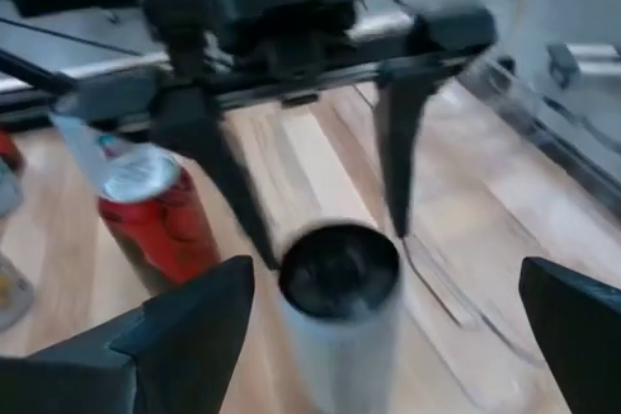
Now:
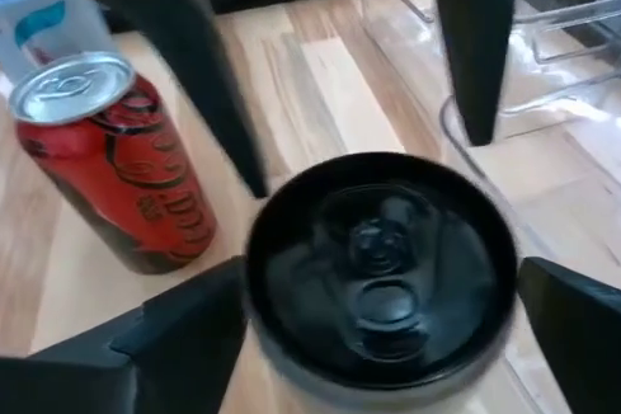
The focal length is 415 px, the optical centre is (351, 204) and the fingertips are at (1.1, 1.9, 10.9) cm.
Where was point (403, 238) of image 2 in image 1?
[355, 266]
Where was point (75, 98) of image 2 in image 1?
[143, 184]
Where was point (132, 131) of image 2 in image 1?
[178, 204]
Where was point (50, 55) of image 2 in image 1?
[115, 152]
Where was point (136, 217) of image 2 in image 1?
[173, 262]
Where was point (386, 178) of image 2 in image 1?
[342, 236]
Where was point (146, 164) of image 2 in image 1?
[185, 226]
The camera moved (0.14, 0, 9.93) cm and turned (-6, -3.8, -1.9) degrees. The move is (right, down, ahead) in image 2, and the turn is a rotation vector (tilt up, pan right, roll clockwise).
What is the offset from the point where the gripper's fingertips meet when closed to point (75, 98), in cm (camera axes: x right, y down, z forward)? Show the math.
Same point in image 1: (143, 184)
Lens distortion: small
Corrected for the turn = (143, 184) rotated by (6, 3.8, 1.9) degrees = (176, 135)
Shift in x = 176 − 75 = 101 px
Pixels from centre = 176 − 351 = -175 px
Depth = (focal length × move right − pixels from centre × move ahead) / shift = (415 × 0.14 − (-175) × 9.93) / 101 = (58.1 − (-1737.75)) / 101 = 1795.85 / 101 = 17.8 cm
Right of the camera ≈ -12.0 cm
Down from the camera ≈ -4.6 cm
Offset = (right, down, depth) − fingertips = (-12.0, -4.6, 17.8) − (1.1, 1.9, 10.9) = (-13.1, -6.5, 6.9) cm
Is that point where the fingertips would close? no
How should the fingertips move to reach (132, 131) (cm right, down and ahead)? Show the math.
Same point in image 1: (178, 204)
Lens distortion: small
Corrected for the turn = (178, 204) rotated by (6, 3.8, 1.9) degrees = (209, 156)
Shift in x = 209 − 132 = 77 px
Pixels from centre = 209 − 351 = -142 px
Depth = (focal length × move right − pixels from centre × move ahead) / shift = (415 × 0.14 − (-142) × 9.93) / 77 = (58.1 − (-1410.06)) / 77 = 1468.16 / 77 = 19.1 cm
Right of the camera = (x − centre x) × depth / focal length = (132 − 351) × 19.1 / 415 = -10.1 cm
Down from the camera = (y − centre y) × depth / focal length = (131 − 204) × 19.1 / 415 = -3.4 cm
Offset = (right, down, depth) − fingertips = (-10.1, -3.4, 19.1) − (1.1, 1.9, 10.9) = (-11.2, -5.3, 8.2) cm
Is that point where the fingertips would close? no
